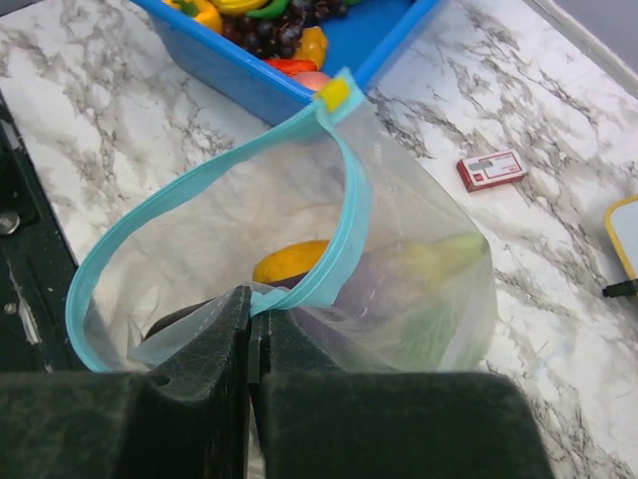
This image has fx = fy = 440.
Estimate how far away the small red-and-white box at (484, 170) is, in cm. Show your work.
Actual size ≈ 7.4 cm
Edges: (462, 176), (522, 162)
Size in the image = √((522 - 462)² + (176 - 162)²) = 62 px
Distance from the camera = focal length · actual size / size in the image = 440 · 7.4 / 62 = 52.5 cm
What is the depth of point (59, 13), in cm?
62.5
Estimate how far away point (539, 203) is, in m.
0.503
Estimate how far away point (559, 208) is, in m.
0.501
